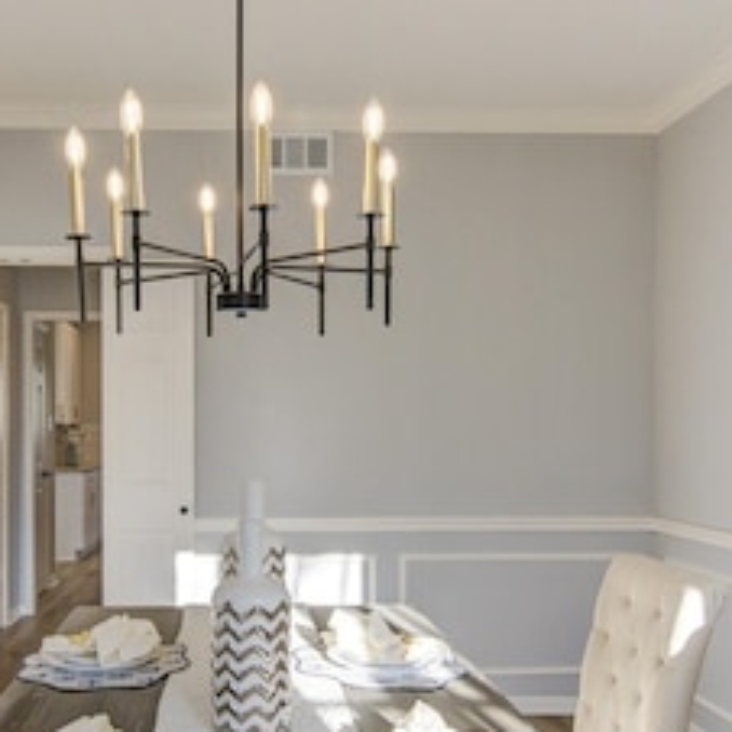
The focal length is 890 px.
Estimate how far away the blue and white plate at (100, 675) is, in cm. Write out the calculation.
Edges: (18, 675), (187, 663)
Physical span ≈ 38.7 cm
Span in pixels = √((187 - 18)² + (675 - 663)²) = 169 px
Distance from the camera = focal length × physical span / span in pixels = 890 × 38.7 / 169 = 203.8 cm
